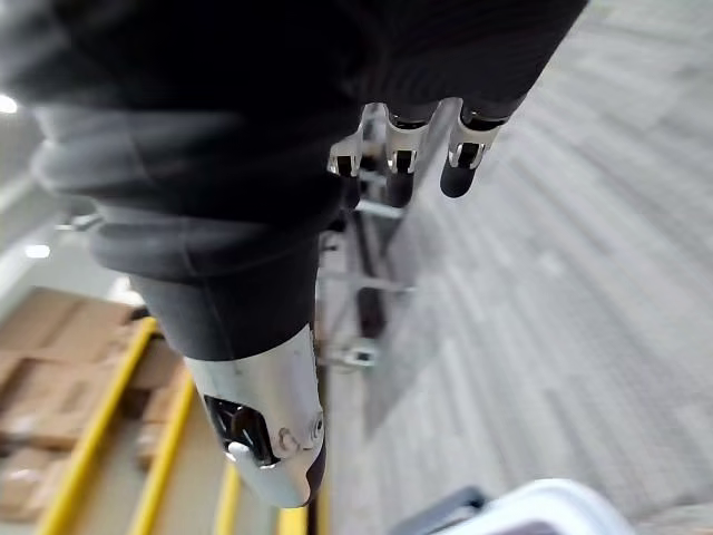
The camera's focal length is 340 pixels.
Q: the depth at point (674, 476) in centimetres?
A: 53.3 centimeters.
Q: Determine whether point (462, 454) is positioned farther from the camera than point (638, 185). Return a boolean.
A: True
Q: Determine whether point (628, 278) is located at a distance greater than 50 centimeters from the camera. Return a boolean.
A: True
